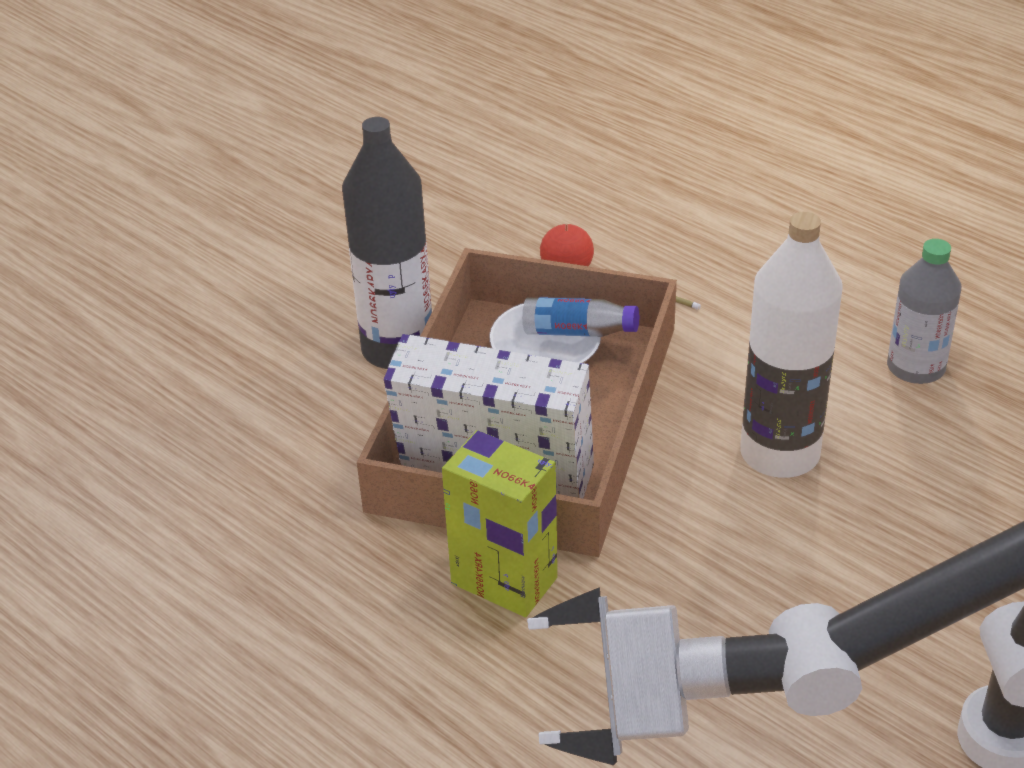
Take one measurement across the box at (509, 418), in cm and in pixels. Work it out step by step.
Actual size: about 21.4 cm
Opposite edges: (387, 398), (591, 432)
Apparent size = sqrt((591 - 387)^2 + (432 - 398)^2) = 207 px
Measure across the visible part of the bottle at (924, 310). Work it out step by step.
Actual size: about 6.5 cm
Opposite edges: (896, 306), (955, 316)
Apparent size = sqrt((955 - 896)^2 + (316 - 306)^2) = 60 px
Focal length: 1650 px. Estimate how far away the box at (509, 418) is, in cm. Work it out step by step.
Distance from the camera = focal length * actual size / apparent size = 1650 * 21.4 / 207 = 170.6 cm
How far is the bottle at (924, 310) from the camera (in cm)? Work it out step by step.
Distance from the camera = focal length * actual size / apparent size = 1650 * 6.5 / 60 = 178.8 cm
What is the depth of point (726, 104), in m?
2.345
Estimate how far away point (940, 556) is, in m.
1.696
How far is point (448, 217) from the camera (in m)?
2.162
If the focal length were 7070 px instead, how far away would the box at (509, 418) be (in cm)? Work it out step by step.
Distance from the camera = focal length * actual size / apparent size = 7070 * 21.4 / 207 = 730.9 cm
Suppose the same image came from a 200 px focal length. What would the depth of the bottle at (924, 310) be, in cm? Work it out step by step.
Distance from the camera = focal length * actual size / apparent size = 200 * 6.5 / 60 = 21.7 cm
